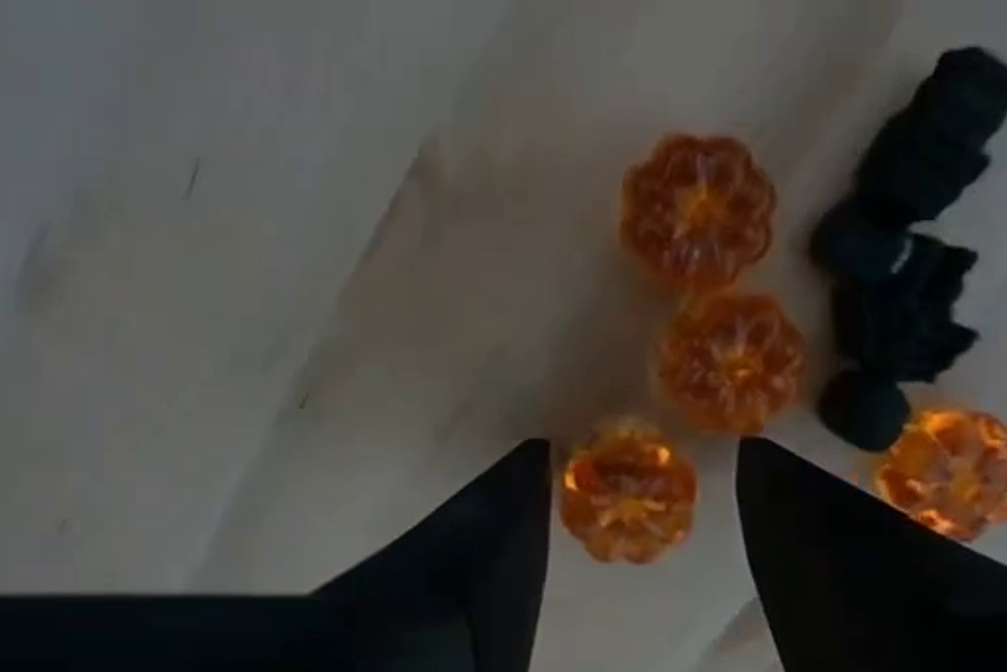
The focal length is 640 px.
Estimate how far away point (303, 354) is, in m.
0.11
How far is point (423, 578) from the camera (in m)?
0.06
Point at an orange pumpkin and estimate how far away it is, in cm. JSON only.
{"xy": [625, 494], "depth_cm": 10.3}
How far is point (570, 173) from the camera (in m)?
0.10
